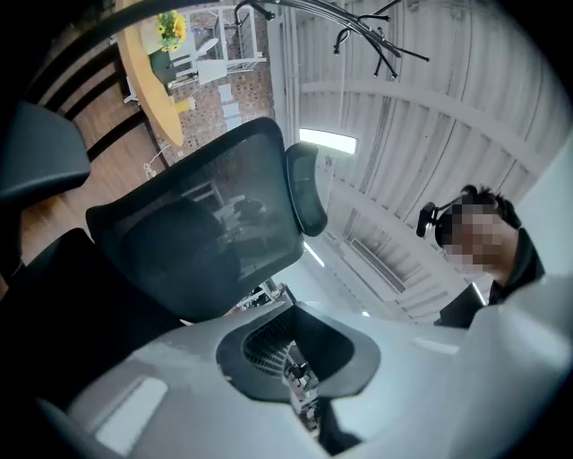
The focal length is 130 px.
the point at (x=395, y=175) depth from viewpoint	5 feet
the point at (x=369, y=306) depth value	10 feet
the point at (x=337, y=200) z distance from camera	9 feet
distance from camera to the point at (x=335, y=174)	8 feet
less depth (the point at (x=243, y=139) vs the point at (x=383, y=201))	the point at (x=243, y=139)
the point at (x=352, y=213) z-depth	9 feet
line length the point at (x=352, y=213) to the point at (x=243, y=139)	9 feet
